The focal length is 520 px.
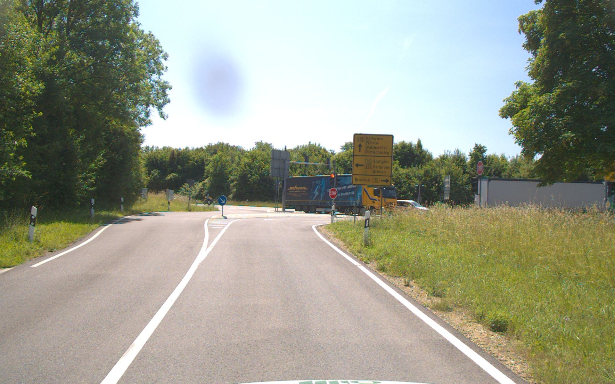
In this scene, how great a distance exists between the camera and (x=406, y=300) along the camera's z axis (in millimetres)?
7228

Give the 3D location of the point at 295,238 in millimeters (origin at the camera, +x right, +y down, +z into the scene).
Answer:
(-566, 1583, 17418)

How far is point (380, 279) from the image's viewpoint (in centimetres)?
912

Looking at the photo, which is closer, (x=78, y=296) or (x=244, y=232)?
(x=78, y=296)

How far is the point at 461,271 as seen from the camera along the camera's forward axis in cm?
1065

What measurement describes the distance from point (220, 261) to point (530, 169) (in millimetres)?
16282

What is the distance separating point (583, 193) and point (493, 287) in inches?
2043

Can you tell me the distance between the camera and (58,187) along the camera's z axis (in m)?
27.9

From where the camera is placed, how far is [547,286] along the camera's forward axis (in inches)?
340

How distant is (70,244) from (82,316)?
29.3 feet

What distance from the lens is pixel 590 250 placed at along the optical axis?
362 inches

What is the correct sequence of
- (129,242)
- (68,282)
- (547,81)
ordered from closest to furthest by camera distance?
(68,282)
(129,242)
(547,81)

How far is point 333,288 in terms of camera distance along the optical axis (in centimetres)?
820

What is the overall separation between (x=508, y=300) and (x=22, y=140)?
18.6m

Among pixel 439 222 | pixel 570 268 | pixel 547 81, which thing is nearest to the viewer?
pixel 570 268

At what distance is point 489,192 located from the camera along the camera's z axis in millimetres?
51549

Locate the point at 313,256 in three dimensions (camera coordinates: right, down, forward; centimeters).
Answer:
(1, 151, 1213)

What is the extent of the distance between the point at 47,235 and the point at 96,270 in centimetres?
607

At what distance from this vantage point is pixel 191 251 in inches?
503

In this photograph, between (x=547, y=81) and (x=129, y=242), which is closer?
(x=129, y=242)

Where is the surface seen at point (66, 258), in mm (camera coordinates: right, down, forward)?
(-5405, 1452, 11353)

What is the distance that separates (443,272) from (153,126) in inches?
973

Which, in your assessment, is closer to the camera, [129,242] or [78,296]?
[78,296]
